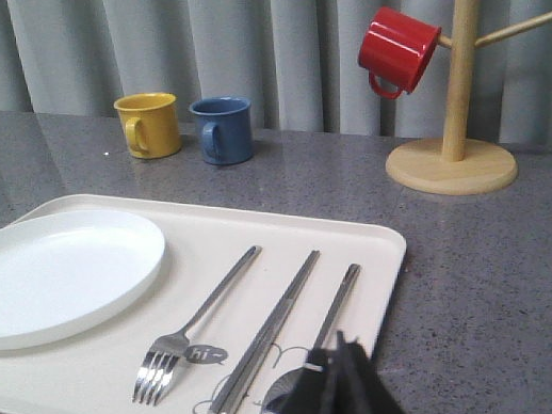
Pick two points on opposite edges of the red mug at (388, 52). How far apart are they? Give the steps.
Physical size ≈ 6.9 cm
Edge pixels: (363, 43), (424, 67)
Apparent size = √((424 − 363)² + (67 − 43)²) = 66 px
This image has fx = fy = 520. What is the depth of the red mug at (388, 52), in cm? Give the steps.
Depth = focal length × physical size ÷ apparent size = 520 × 6.9 ÷ 66 = 54.4 cm
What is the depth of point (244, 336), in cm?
37.2
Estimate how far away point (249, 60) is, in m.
0.740
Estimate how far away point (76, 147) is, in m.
0.720
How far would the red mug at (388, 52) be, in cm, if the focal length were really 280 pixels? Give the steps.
Depth = focal length × physical size ÷ apparent size = 280 × 6.9 ÷ 66 = 29.3 cm
